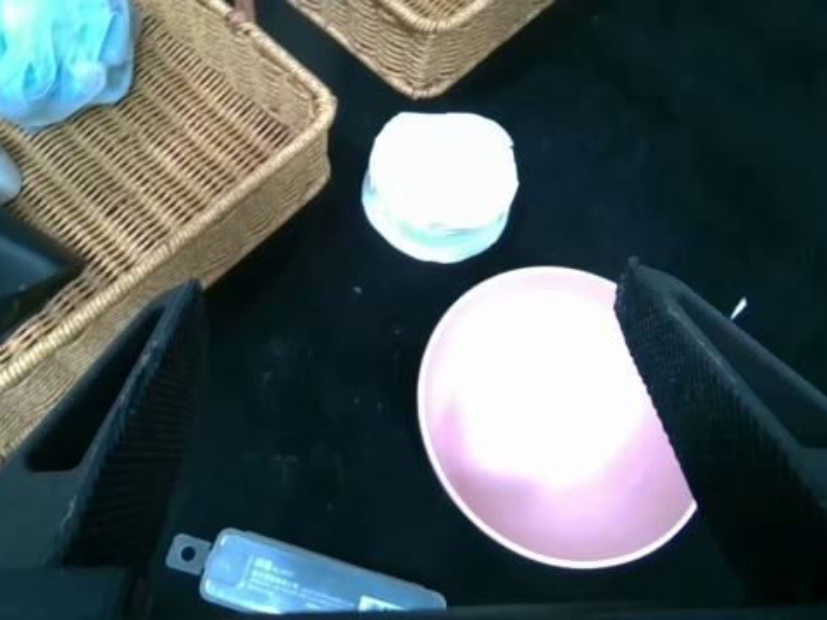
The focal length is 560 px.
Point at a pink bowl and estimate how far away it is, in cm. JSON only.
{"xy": [555, 465], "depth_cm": 32.0}
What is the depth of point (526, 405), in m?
0.33
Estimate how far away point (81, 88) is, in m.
0.32
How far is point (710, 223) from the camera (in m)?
0.40
